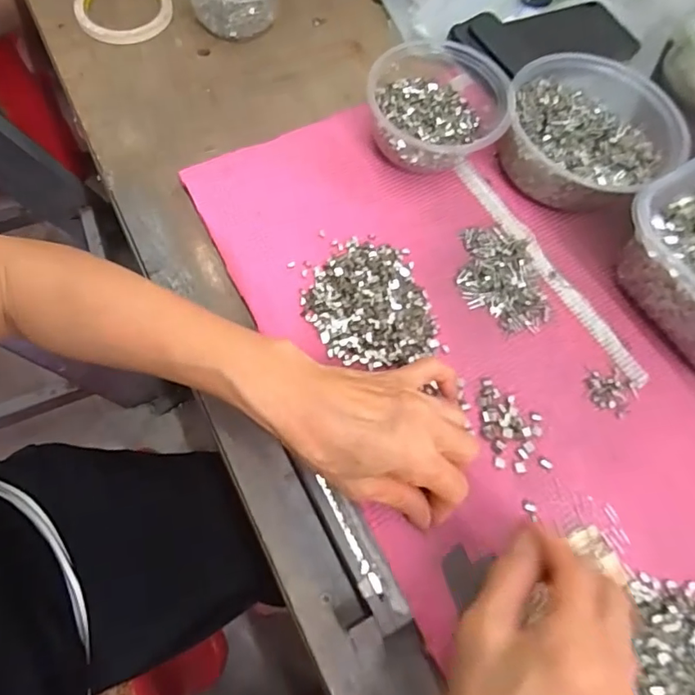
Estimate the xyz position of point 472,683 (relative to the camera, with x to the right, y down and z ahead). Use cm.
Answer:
(5.1, 14.8, 28.0)

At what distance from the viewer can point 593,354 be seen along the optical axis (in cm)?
42.8

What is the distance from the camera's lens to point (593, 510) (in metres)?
0.395

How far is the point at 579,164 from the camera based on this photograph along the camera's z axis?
16.29 inches

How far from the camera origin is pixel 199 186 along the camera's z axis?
0.402 m

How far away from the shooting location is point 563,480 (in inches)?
15.53

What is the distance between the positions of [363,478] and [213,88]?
36.8cm

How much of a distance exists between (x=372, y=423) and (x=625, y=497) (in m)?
0.200

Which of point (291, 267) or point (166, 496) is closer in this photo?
point (291, 267)

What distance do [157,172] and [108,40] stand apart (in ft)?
0.568

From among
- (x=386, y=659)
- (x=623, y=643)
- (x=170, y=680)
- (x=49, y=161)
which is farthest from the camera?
(x=49, y=161)

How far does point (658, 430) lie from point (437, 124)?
27.8cm

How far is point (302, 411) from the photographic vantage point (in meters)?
0.301

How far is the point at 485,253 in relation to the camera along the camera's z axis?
1.414 feet

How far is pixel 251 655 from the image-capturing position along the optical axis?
95.8 cm

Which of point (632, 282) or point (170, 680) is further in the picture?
point (170, 680)

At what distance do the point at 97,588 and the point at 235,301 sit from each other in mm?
349

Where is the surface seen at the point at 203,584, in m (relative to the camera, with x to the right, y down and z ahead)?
(-0.159, 0.241, 0.572)

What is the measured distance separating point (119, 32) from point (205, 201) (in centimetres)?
22.0

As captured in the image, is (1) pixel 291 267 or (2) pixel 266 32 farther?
(2) pixel 266 32

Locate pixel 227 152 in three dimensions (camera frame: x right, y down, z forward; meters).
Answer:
(-0.107, -0.173, 0.420)

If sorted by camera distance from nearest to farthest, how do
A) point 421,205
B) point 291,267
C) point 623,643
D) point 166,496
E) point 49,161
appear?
1. point 623,643
2. point 291,267
3. point 421,205
4. point 166,496
5. point 49,161

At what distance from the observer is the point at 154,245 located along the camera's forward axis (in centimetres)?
38.5
